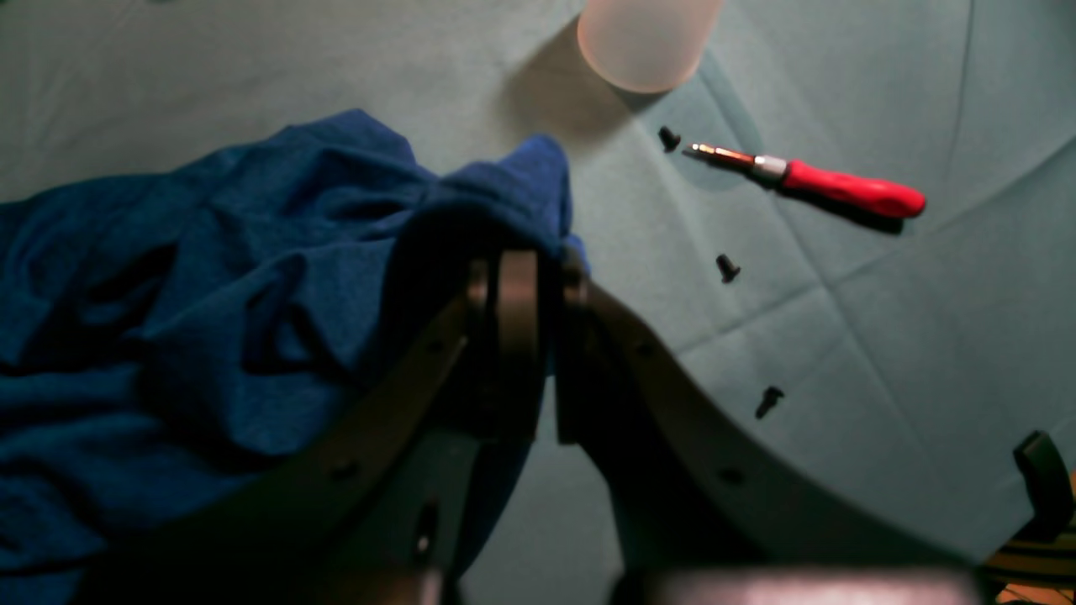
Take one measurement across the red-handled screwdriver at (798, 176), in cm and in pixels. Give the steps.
Real size ~ 14.5 cm
Endpoints: (690, 149), (924, 208)
Apparent size = sqrt((924 - 690)**2 + (208 - 149)**2) = 241 px
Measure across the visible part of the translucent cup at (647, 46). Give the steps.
Real size ~ 7.5 cm
Endpoints: (580, 46), (704, 46)
Apparent size = 704 - 580 = 124 px
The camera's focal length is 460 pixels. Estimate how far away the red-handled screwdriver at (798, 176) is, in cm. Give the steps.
Distance from the camera = focal length * real size / apparent size = 460 * 14.5 / 241 = 27.7 cm
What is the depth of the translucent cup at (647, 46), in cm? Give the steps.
Distance from the camera = focal length * real size / apparent size = 460 * 7.5 / 124 = 27.8 cm
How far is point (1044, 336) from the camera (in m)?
0.28
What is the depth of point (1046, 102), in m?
0.34
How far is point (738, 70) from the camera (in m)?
0.31
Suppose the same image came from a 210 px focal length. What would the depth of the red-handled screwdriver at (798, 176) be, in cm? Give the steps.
Distance from the camera = focal length * real size / apparent size = 210 * 14.5 / 241 = 12.6 cm
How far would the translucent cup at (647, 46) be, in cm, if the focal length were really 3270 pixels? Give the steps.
Distance from the camera = focal length * real size / apparent size = 3270 * 7.5 / 124 = 197.8 cm
